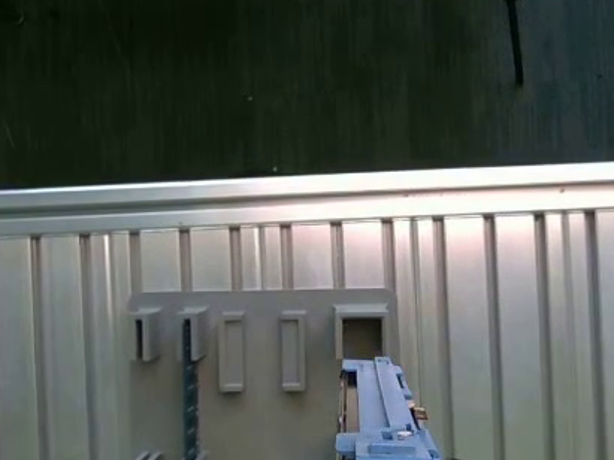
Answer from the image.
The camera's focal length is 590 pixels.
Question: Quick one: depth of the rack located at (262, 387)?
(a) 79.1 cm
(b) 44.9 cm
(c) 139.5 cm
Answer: (b) 44.9 cm

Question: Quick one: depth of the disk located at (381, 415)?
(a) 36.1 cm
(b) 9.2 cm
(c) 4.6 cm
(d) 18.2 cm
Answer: (d) 18.2 cm

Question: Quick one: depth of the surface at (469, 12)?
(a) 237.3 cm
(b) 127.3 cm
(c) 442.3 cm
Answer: (b) 127.3 cm

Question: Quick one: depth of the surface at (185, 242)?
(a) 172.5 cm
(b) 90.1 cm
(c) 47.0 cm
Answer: (c) 47.0 cm

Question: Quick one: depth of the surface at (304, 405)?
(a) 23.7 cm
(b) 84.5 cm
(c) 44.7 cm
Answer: (c) 44.7 cm

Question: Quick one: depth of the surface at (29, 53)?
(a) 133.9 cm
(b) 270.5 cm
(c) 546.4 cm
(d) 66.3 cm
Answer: (a) 133.9 cm

